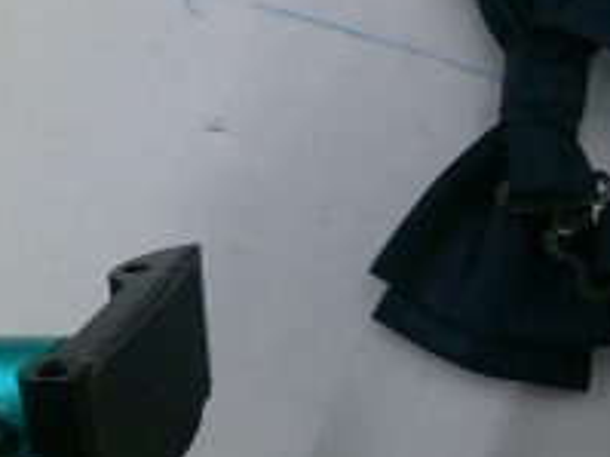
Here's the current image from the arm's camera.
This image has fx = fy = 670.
(1) Let me know the depth of the surface at [139, 10].
Solution: around 18.5 cm
(2) Along the viewing direction, how far away is the surface at [259, 228]?
Solution: around 16.9 cm
(3) Compare the surface at [516, 72] with the surface at [335, 151]: which one is closer to the camera?
Solution: the surface at [516, 72]
(4) Find the distance between the surface at [68, 210] and the camera.
Solution: around 18.9 cm
(5) Quick one: depth of the surface at [308, 387]?
Solution: around 16.1 cm
(6) Find the real distance, not the image one, between the surface at [259, 228] and the surface at [139, 188].
Solution: around 3.6 cm
(7) What's the length of the vector from the surface at [139, 10] to the surface at [516, 72]?
Solution: around 10.4 cm
